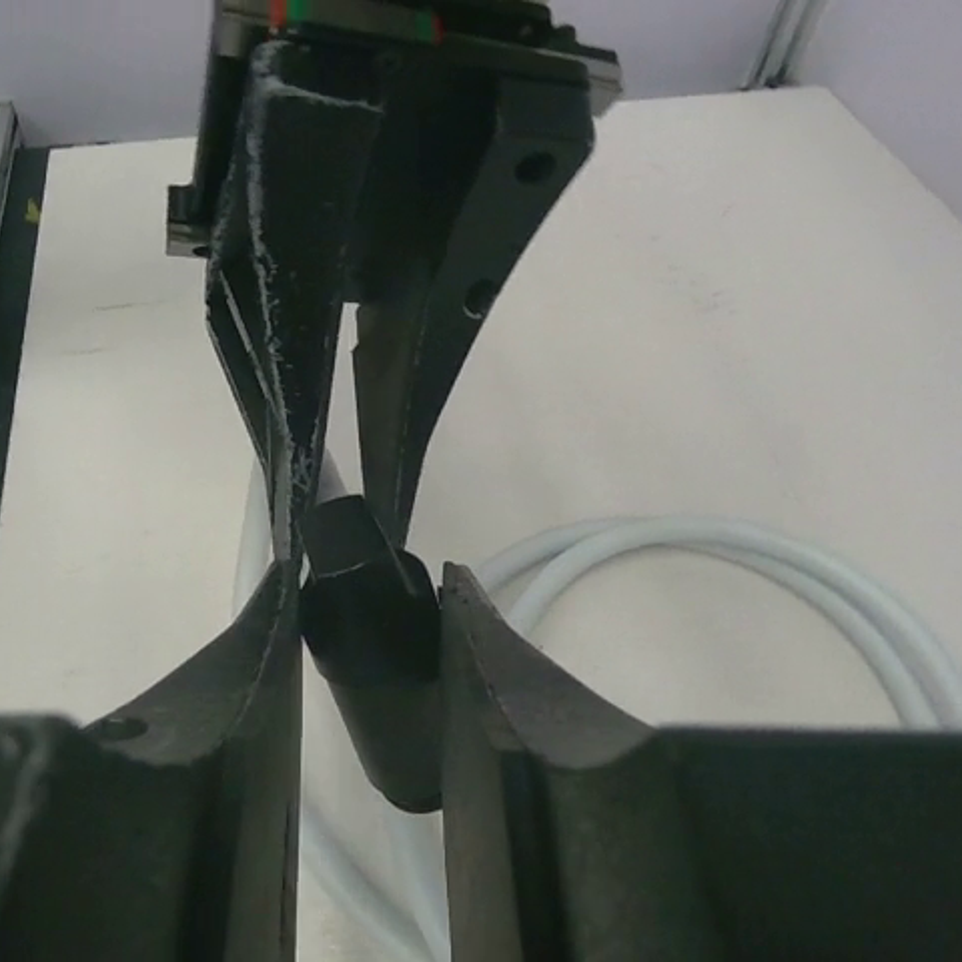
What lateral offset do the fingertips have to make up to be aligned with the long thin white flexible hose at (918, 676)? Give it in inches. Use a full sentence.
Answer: The left/right gap between the gripper fingers and the long thin white flexible hose at (918, 676) measures 10.2 in to the right.
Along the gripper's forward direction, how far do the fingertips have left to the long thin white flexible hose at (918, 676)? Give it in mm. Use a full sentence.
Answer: Measured along the approach axis, the fingertips are short of the long thin white flexible hose at (918, 676) by 87 mm.
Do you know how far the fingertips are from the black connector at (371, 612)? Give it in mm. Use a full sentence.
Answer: The distance separating the black connector at (371, 612) from the fingertips is 9 mm.
